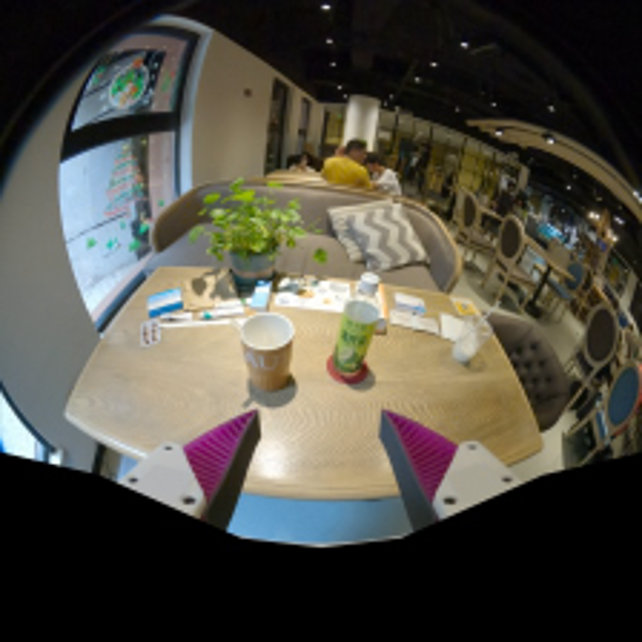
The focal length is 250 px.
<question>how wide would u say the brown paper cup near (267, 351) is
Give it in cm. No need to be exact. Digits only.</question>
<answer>7</answer>
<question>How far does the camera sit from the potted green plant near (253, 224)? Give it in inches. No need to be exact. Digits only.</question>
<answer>23</answer>
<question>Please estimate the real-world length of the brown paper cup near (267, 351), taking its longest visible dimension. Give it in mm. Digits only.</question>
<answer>143</answer>
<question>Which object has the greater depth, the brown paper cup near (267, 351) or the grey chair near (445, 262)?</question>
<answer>grey chair</answer>
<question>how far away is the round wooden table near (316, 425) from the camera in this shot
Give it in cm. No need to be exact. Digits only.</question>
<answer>42</answer>
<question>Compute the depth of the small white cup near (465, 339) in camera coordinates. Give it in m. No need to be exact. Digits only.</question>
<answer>0.54</answer>
